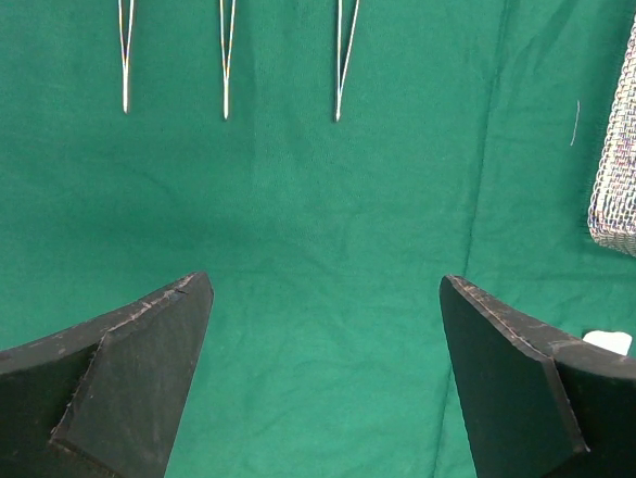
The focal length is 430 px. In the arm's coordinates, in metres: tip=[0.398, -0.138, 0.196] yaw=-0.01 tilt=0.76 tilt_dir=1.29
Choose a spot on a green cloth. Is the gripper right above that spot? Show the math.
Green cloth: pixel (323, 226)
Spot straight below the gripper: (275, 221)
Offset right in the image ≈ 0.037 m
Offset up in the image ≈ -0.005 m
Image right, in the arm's axes = (cos(yaw), sin(yaw)) = (cos(-0.01), sin(-0.01)) = (1.000, -0.010)
Image up, in the arm's axes = (-sin(yaw), cos(yaw)) = (0.010, 1.000)
Move = offset right × image right + offset up × image up = 0.037 × (1.000, -0.010) + (-0.005) × (0.010, 1.000) = (0.037, -0.005) m
Target = tip + move = (0.398, -0.138) + (0.037, -0.005) = (0.435, -0.143) m
Distance to move = √(0.037² + (-0.005)²) = 0.037 m
Lined up (within 0.02 m)? 0.037 ≥ 0.02, so no
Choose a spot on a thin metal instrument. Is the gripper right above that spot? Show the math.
Thin metal instrument: pixel (341, 74)
Spot straight below the gripper: (275, 221)
Offset right in the image ≈ 0.049 m
Offset up in the image ≈ 0.107 m
Image right, in the arm's axes = (cos(yaw), sin(yaw)) = (cos(-0.01), sin(-0.01)) = (1.000, -0.010)
Image up, in the arm's axes = (-sin(yaw), cos(yaw)) = (0.010, 1.000)
Move = offset right × image right + offset up × image up = 0.049 × (1.000, -0.010) + 0.107 × (0.010, 1.000) = (0.050, 0.107) m
Target = tip + move = (0.398, -0.138) + (0.050, 0.107) = (0.448, -0.031) m
Distance to move = √(0.050² + 0.107²) = 0.118 m
Lined up (within 0.02 m)? 0.118 ≥ 0.02, so no
